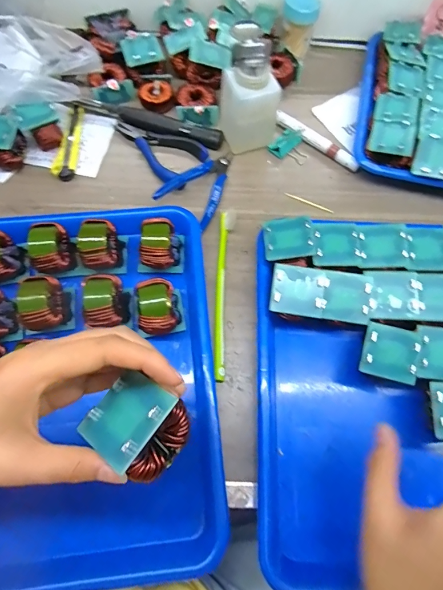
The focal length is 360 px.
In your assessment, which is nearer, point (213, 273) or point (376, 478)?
point (376, 478)

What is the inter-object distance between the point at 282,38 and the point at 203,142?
212 millimetres

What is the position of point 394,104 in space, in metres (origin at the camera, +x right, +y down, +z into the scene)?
(0.205, -0.226, 0.424)

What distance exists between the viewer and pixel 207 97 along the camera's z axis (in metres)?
0.455

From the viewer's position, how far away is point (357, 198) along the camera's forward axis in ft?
1.469

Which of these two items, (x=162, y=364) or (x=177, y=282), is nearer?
(x=162, y=364)

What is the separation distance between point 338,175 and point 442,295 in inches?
7.98

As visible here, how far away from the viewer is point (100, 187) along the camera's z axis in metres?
0.429

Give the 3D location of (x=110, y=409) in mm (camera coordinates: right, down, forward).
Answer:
(-63, 65, 201)

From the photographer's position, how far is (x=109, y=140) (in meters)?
0.459

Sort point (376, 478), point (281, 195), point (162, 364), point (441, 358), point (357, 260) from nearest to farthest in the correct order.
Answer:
point (162, 364)
point (376, 478)
point (441, 358)
point (357, 260)
point (281, 195)

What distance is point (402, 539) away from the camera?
19.8cm

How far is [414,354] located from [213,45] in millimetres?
430

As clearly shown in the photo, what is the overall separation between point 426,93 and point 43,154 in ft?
1.559

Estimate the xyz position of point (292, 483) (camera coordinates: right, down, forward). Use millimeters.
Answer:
(62, 164, 312)

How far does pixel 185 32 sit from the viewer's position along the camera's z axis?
450mm

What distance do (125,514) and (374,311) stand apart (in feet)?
0.945

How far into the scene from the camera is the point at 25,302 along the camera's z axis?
32.9cm

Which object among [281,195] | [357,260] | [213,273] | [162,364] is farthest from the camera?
[281,195]

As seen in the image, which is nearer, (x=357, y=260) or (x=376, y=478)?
(x=376, y=478)

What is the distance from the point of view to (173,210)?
38.7cm

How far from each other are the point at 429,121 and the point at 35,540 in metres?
0.589

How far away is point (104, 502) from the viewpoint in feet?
1.059
